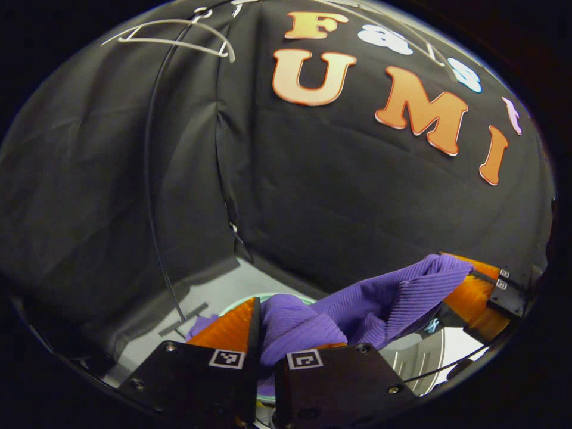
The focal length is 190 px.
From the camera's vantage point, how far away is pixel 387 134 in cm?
54.6

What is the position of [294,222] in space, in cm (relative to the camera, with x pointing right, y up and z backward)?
(4.0, -4.1, -86.1)

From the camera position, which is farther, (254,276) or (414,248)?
(254,276)

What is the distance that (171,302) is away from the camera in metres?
0.72

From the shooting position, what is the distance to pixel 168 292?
73.5 centimetres

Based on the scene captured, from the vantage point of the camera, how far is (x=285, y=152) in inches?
28.69

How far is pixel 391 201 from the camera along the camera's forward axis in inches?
25.65

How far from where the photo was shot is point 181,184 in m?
0.70

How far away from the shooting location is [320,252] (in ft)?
2.89

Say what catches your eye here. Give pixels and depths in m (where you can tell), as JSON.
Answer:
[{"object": "purple ribbed garment", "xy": [367, 304]}, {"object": "grey floor", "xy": [212, 286], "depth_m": 0.865}, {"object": "white slatted wall", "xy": [417, 357]}, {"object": "hamper", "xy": [303, 294]}, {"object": "thin black pole", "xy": [148, 197], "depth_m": 0.358}]

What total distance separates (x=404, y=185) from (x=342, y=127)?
1.080 ft

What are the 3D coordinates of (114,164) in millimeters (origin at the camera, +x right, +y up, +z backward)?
(-505, 176, -372)

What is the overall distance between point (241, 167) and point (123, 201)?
1.819 ft

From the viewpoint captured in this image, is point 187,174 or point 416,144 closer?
point 416,144

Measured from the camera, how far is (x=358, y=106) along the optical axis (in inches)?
20.93

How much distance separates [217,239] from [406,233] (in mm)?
905

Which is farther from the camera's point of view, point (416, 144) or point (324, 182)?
point (324, 182)

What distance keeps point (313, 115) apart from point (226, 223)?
28.92 inches
